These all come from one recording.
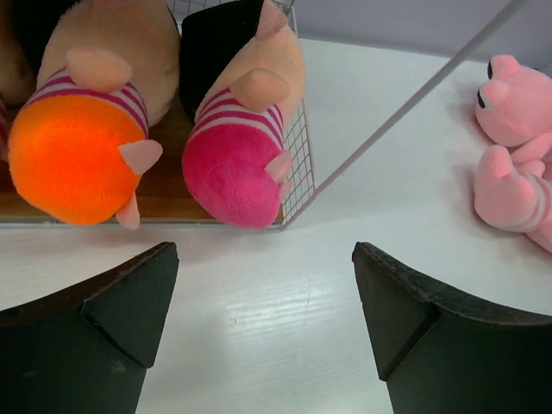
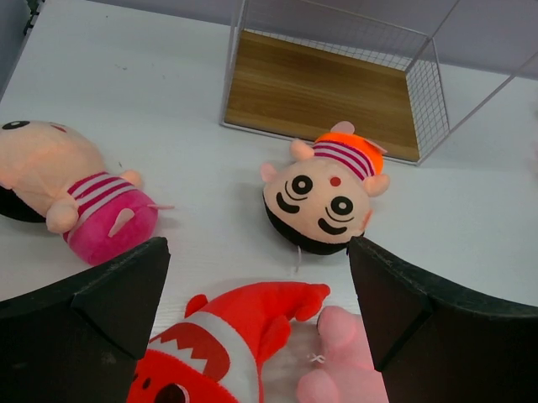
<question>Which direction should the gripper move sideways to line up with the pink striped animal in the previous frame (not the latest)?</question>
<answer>right</answer>
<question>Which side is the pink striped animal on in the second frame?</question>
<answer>left</answer>
